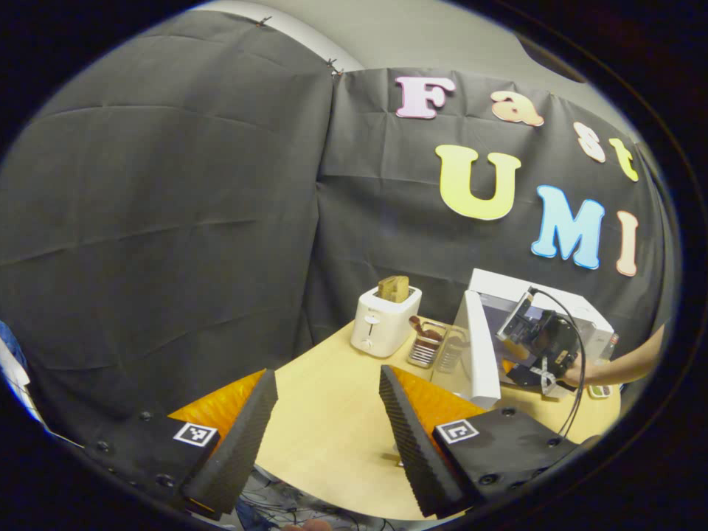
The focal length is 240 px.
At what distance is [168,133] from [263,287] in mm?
705

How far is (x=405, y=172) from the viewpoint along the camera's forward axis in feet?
2.895

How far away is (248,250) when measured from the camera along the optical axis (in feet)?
2.463

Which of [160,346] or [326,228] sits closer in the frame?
[160,346]

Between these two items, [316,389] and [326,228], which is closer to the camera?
[316,389]

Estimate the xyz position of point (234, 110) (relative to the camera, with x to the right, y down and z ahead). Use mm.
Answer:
(-378, -595, 547)

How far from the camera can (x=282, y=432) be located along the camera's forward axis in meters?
0.301

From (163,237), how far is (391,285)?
66.3cm

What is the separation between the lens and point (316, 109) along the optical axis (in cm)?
84.3

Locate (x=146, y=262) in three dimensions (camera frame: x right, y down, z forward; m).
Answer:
(-0.557, -0.012, 0.454)

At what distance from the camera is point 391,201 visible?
3.031ft

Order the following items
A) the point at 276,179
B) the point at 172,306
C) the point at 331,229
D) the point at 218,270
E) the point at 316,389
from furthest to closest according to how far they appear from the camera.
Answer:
the point at 331,229 → the point at 276,179 → the point at 218,270 → the point at 172,306 → the point at 316,389

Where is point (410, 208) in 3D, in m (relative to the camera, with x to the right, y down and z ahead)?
(0.229, -0.259, 0.902)

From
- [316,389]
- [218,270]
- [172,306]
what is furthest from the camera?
[218,270]

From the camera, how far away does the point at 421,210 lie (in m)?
0.888

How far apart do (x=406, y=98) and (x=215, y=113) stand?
83.4cm

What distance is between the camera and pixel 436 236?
34.88 inches

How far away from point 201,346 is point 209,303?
18.4 centimetres

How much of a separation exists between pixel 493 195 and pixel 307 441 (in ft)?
3.402

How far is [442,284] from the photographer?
2.971ft

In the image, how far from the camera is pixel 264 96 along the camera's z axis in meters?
0.614

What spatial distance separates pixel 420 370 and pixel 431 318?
1.354ft
